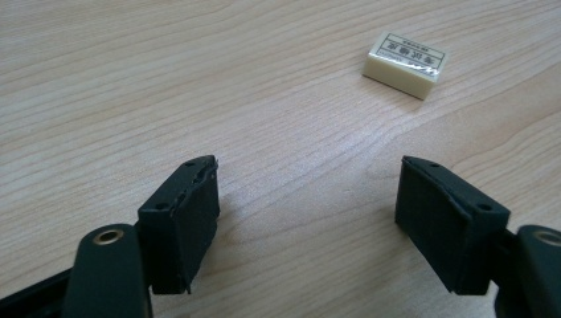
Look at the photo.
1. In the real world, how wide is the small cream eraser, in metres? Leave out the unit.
0.032
